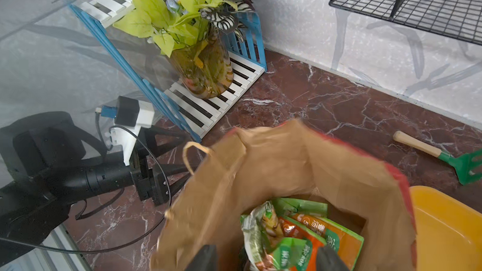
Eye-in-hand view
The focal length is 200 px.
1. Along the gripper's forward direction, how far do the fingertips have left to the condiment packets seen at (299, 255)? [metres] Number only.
0.103
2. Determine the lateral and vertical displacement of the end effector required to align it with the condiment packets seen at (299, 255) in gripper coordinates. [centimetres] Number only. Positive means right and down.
[+4.1, +14.8]
